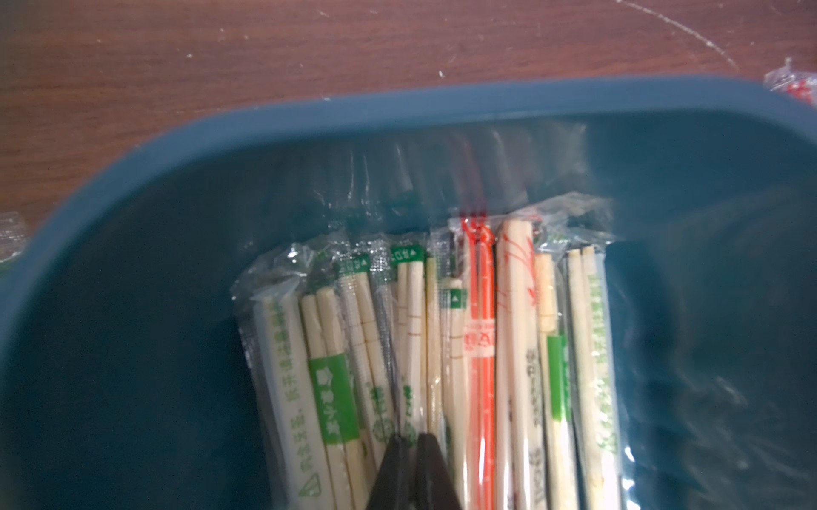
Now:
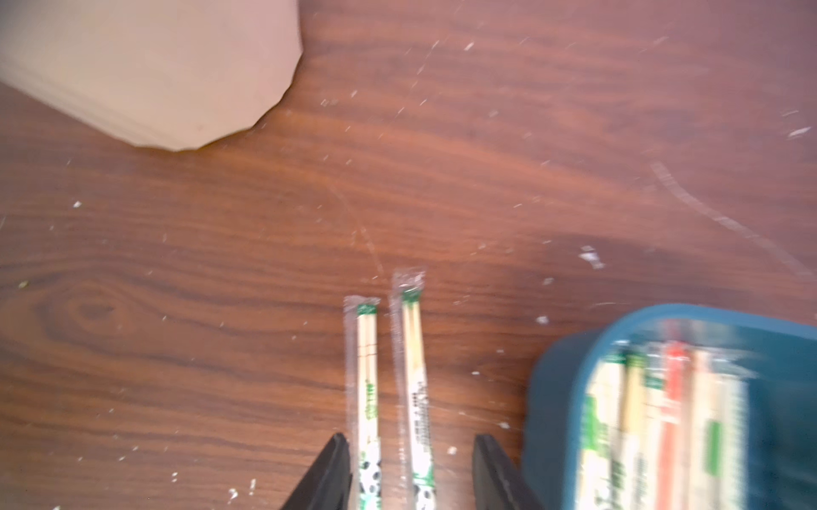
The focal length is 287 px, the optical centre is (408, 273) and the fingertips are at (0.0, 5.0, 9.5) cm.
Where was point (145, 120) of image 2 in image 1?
out of view
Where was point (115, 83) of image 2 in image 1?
out of view
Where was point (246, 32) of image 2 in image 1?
out of view
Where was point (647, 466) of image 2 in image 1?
[457, 435]
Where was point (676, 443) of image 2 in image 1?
[495, 385]
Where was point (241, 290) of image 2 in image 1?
out of view
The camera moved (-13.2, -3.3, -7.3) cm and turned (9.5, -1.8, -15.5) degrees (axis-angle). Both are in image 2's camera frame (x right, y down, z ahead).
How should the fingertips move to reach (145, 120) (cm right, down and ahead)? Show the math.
In image 1: out of view, so can't triangulate
Estimated depth ≈ 14.8 cm
Right of the camera ≈ -13.6 cm
Down from the camera ≈ -7.4 cm
From the fingertips = (right, down, depth) - fingertips = (-13.6, -7.4, 14.8) - (0.0, 5.0, 9.5) = (-13.6, -12.4, 5.3) cm
Between the fingers? no
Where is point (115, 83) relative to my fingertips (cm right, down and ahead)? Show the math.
In image 1: out of view, so can't triangulate
Estimated depth ≈ 12.6 cm
Right of the camera ≈ -12.9 cm
Down from the camera ≈ -7.9 cm
From the fingertips = (right, down, depth) - fingertips = (-12.9, -7.9, 12.6) - (0.0, 5.0, 9.5) = (-12.9, -12.9, 3.1) cm
Between the fingers? no
